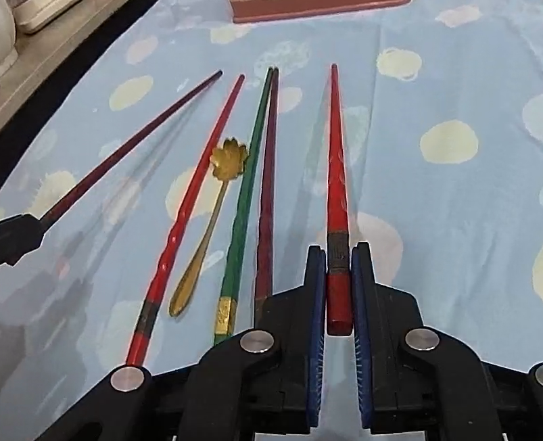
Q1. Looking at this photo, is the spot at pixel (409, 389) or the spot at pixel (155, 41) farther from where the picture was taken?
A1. the spot at pixel (155, 41)

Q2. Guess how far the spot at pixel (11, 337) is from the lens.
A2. 244 mm

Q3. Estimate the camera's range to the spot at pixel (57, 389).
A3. 209 mm

